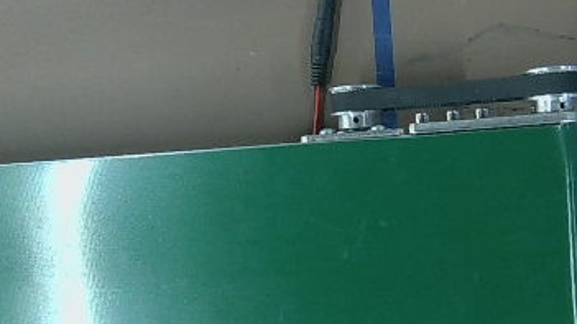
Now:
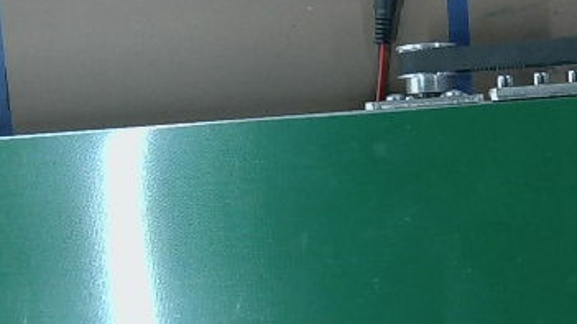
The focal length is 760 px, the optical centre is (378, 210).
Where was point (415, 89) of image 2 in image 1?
[345, 125]
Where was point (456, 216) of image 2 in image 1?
[380, 234]
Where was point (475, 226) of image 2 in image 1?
[398, 243]
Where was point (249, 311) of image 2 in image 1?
[197, 322]
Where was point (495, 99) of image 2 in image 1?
[413, 133]
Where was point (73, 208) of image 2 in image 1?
[36, 230]
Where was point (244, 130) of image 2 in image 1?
[192, 160]
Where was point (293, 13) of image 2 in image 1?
[238, 58]
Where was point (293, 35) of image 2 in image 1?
[238, 77]
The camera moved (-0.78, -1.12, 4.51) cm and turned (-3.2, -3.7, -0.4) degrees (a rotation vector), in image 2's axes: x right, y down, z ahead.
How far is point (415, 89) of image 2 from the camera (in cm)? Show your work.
Same point in image 1: (345, 125)
Lens distortion: small
Without the rotation = (345, 125) rotated by (3.2, 3.7, 0.4) degrees = (395, 82)
Disparity in x = 395 - 415 = -20 px
Pixels from centre = 395 - 378 = 17 px
Depth = (focal length * move right - pixels from centre * move ahead) / disparity = (760 * (-0.78) - 17 * 4.51) / (-20) = (-592.8 - 76.67) / (-20) = -669.47 / (-20) = 33.5 cm
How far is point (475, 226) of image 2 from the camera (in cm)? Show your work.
Same point in image 1: (398, 243)
Lens distortion: small
Without the rotation = (398, 243) rotated by (3.2, 3.7, 0.4) degrees = (447, 201)
Disparity in x = 447 - 475 = -28 px
Pixels from centre = 447 - 378 = 69 px
Depth = (focal length * move right - pixels from centre * move ahead) / disparity = (760 * (-0.78) - 69 * 4.51) / (-28) = (-592.8 - 311.19) / (-28) = -903.99 / (-28) = 32.3 cm
